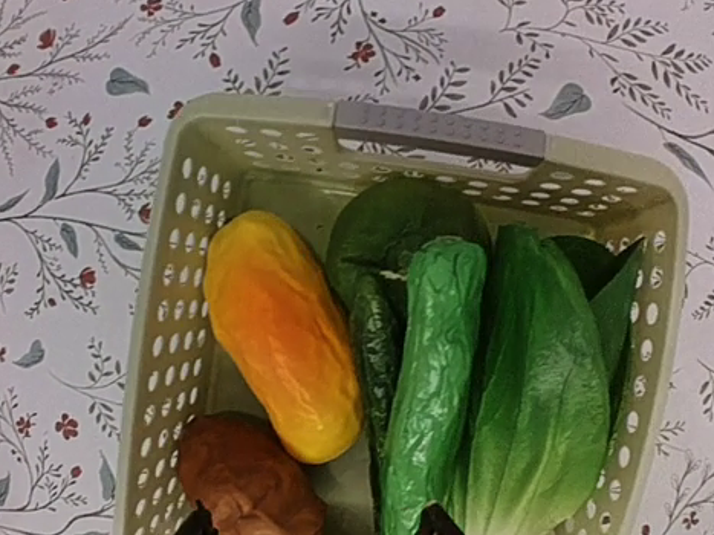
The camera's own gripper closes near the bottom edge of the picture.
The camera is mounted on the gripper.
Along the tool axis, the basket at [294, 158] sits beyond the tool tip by 16.6 cm.
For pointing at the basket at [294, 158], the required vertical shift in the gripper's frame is up.
